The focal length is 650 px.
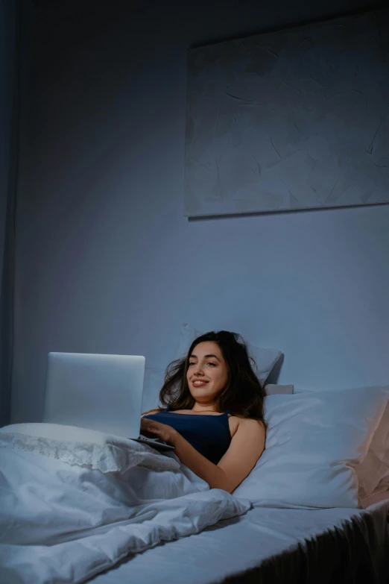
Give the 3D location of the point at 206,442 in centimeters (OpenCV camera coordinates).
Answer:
(4, 48, 206)

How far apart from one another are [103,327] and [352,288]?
1.20 metres

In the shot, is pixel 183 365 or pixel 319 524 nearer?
pixel 319 524

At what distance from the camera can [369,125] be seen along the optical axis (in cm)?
240

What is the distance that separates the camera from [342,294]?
2436 mm

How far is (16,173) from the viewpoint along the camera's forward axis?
3.31 metres

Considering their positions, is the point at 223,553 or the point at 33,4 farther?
the point at 33,4

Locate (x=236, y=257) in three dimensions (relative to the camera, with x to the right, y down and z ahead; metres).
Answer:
(0.17, -0.14, 2.68)

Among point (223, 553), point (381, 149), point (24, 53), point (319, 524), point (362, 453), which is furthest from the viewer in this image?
point (24, 53)

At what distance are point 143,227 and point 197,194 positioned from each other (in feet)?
1.10

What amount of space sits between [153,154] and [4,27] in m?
1.06

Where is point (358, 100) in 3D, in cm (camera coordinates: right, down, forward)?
(61, -71, 243)

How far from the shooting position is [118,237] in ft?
9.90

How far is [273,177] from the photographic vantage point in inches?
101

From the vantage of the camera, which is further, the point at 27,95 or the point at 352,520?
the point at 27,95

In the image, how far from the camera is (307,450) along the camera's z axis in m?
1.97

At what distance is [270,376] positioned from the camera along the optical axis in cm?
254

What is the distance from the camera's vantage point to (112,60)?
310 centimetres

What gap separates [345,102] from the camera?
2.45 metres

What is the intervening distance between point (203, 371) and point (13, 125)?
5.75ft

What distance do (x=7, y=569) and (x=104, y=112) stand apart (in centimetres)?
239

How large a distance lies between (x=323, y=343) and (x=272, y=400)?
1.14ft

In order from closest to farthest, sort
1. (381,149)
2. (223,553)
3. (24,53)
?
(223,553) → (381,149) → (24,53)
